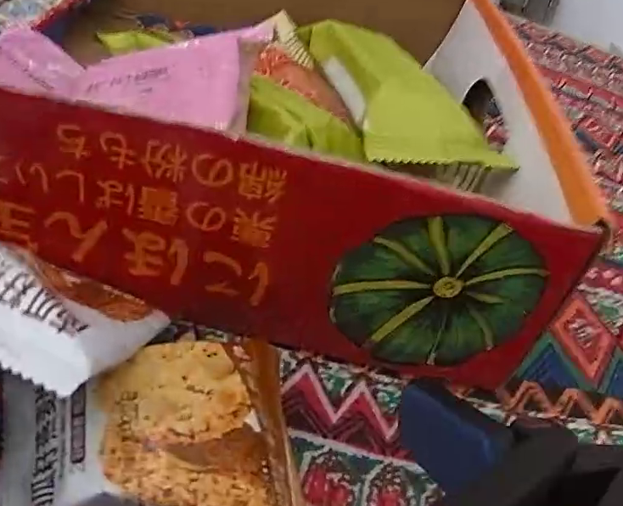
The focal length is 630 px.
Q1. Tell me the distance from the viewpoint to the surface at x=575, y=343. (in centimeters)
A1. Around 22.9cm.

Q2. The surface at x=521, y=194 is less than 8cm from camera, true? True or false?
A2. False.

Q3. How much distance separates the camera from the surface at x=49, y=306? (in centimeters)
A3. Approximately 12.1cm.

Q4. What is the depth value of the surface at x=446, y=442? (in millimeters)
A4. 112mm, roughly.

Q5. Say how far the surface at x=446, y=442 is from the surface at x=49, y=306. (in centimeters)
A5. About 8.3cm apart.

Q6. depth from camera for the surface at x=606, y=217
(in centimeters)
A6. Approximately 15.8cm.

